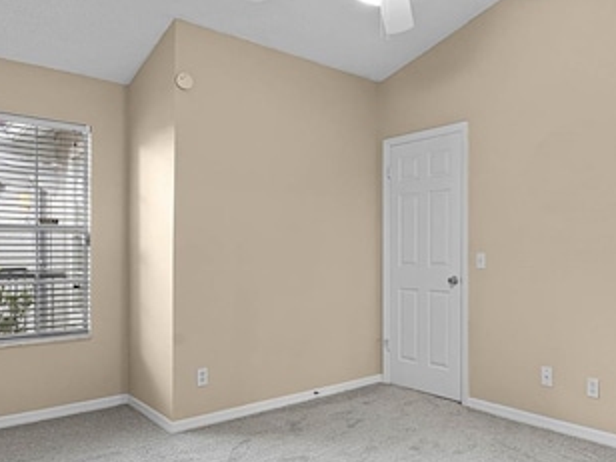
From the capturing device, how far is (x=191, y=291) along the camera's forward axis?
3.96 meters

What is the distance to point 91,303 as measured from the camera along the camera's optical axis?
14.8ft

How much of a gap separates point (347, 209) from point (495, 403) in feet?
6.34

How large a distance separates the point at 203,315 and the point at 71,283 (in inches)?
44.5

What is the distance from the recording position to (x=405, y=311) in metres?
4.68

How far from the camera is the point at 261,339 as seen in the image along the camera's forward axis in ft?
14.0

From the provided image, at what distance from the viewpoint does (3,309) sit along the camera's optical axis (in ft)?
13.9

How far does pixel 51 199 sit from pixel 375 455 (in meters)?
2.91

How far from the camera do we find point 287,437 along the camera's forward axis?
364cm

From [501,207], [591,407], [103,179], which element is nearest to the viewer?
[591,407]

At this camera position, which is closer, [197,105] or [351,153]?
[197,105]

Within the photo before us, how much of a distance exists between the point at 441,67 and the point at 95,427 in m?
3.57

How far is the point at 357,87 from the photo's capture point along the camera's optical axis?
4.86m

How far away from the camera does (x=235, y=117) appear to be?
418 centimetres

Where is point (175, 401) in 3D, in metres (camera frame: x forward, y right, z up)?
(3.87, -0.84, -1.11)

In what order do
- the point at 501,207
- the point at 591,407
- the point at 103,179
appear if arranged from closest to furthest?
the point at 591,407, the point at 501,207, the point at 103,179

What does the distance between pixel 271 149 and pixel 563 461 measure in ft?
9.41

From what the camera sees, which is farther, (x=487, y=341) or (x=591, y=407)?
(x=487, y=341)

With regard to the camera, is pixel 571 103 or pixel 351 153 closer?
pixel 571 103

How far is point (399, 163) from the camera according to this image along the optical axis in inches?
187

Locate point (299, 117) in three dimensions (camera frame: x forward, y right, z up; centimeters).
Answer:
(450, -4, 88)

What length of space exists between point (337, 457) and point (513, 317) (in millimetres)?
1511

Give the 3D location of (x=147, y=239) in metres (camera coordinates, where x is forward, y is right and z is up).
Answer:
(4.30, -1.11, -0.06)
